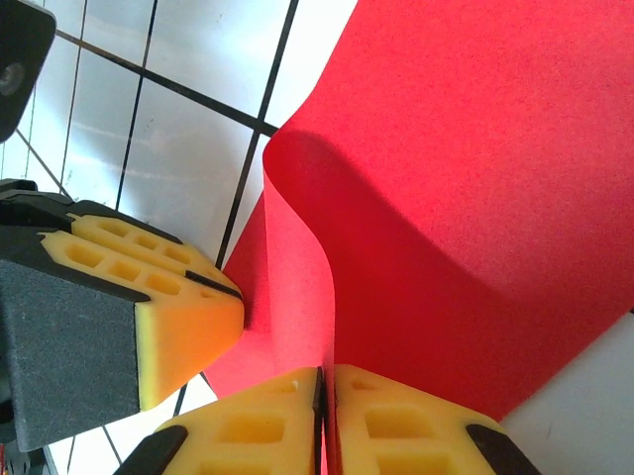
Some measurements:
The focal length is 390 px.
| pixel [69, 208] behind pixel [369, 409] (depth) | 0.07 m |
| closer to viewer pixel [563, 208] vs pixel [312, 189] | pixel [563, 208] |
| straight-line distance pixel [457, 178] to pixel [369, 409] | 0.05 m |
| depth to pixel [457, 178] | 0.09 m |
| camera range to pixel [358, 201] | 0.10 m |
